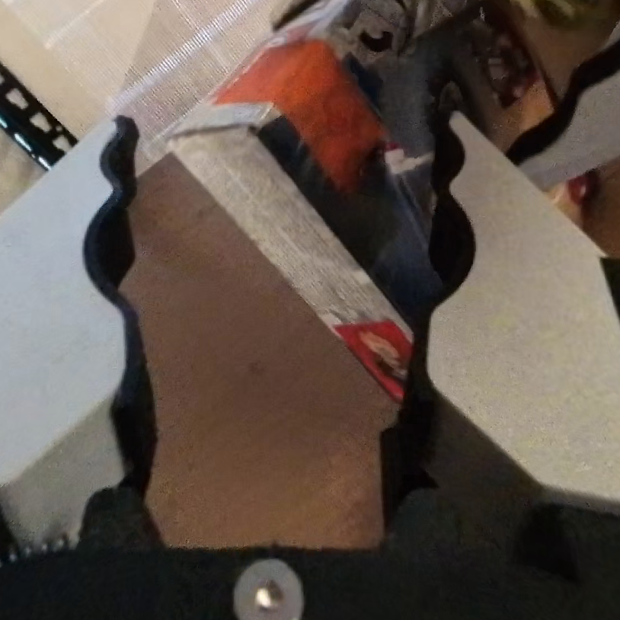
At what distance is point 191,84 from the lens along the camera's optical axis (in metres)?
0.575

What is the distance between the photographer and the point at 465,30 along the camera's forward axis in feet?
0.595

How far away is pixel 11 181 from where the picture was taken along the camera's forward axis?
1.898ft

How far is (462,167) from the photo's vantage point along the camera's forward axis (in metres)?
0.108

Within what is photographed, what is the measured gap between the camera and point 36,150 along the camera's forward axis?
1.831ft

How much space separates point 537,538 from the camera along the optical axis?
0.070 meters

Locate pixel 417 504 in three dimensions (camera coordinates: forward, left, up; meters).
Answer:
(0.066, -0.010, -0.018)

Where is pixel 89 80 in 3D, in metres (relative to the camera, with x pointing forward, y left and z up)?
(0.545, 0.211, 0.221)

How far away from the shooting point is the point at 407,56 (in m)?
0.170

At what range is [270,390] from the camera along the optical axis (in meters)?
0.306

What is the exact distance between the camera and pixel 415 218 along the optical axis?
7.23 inches

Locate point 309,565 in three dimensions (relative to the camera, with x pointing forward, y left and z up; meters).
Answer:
(0.059, 0.000, -0.021)
